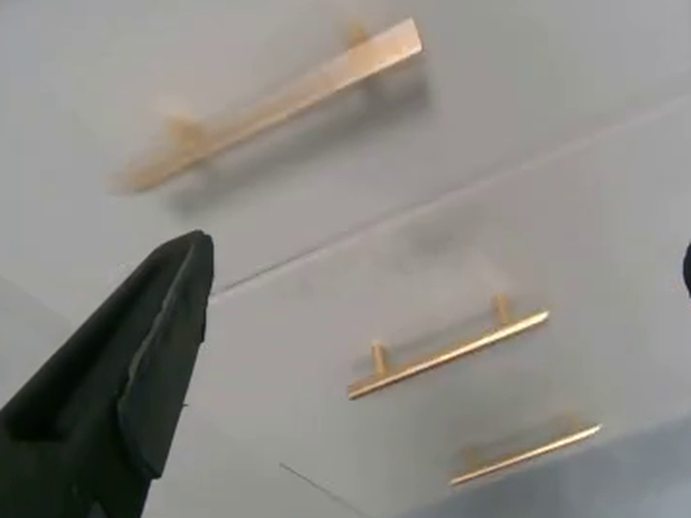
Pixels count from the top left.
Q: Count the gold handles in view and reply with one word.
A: Three
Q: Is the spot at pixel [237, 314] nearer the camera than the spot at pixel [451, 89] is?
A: No
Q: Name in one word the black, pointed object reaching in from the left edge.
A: Gripper
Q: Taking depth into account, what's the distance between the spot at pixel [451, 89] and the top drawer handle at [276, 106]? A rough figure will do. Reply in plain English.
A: The 3D distance between the spot at pixel [451, 89] and the top drawer handle at [276, 106] comes to 3 in.
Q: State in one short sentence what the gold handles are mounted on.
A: The gold handles are mounted on white drawer fronts.
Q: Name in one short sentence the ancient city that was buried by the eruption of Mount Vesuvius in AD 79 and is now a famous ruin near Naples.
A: The city was Pompeii.
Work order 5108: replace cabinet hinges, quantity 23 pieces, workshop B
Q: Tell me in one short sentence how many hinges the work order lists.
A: The work order lists 23 pieces.
